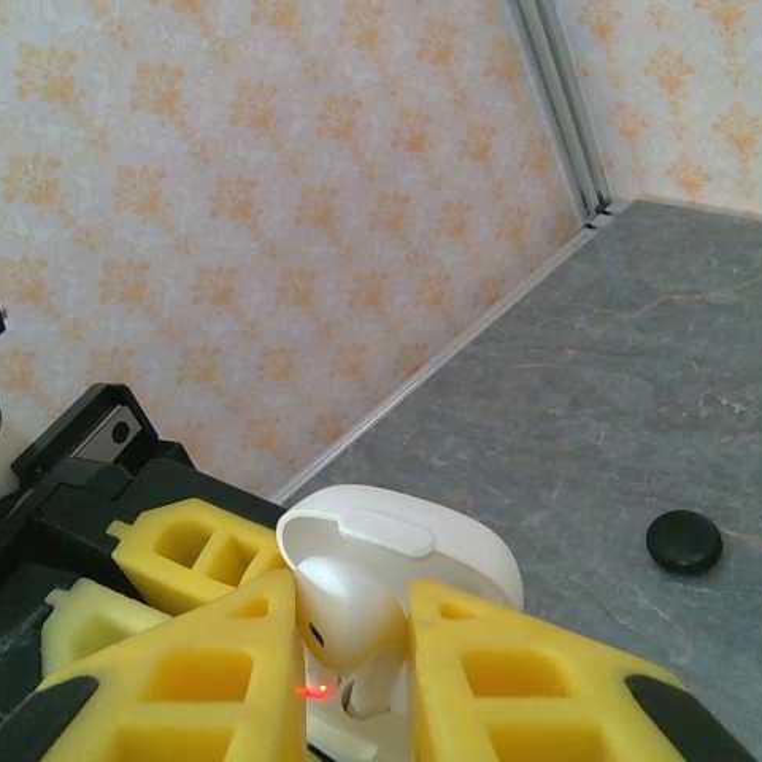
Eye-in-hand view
Measure the straight-line distance from the earbud near (350, 618) to the small round black puck near (681, 538). I need it in m. Digits only. -> 0.437
What's the camera's distance to the earbud in m? Digits only. -> 0.083
Depth to the small round black puck, please. I need it in m. Digits only. -> 0.443
Give me the width of the earbud, please. I need it in m. Digits only. -> 0.014
